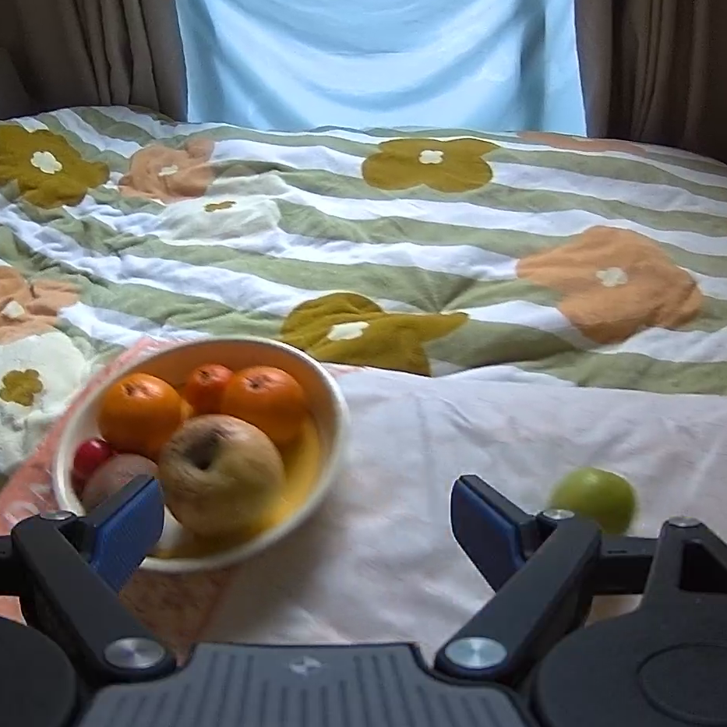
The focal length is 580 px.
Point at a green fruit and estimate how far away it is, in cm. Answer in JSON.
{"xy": [600, 495], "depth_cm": 27.8}
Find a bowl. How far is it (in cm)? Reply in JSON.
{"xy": [237, 351], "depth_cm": 43.8}
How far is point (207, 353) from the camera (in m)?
0.444
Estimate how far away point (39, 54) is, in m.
1.431
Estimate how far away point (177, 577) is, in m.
0.328
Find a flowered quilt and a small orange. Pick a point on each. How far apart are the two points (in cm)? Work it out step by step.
Flowered quilt: pixel (33, 246), depth ≈ 106.4 cm
Small orange: pixel (141, 407), depth ≈ 37.5 cm
Difference across the image ≈ 49.6 cm
Depth difference = 106.4 - 37.5 = 68.9 cm
Straight-line distance = √(difference across the image² + depth difference²) = √(49.6² + 68.9²) = 84.9 cm
